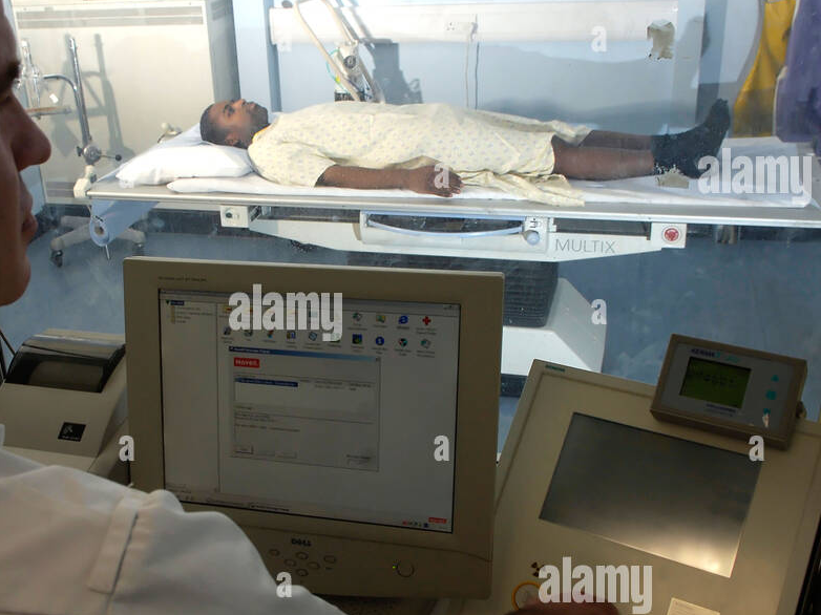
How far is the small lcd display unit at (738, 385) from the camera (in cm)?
97.5
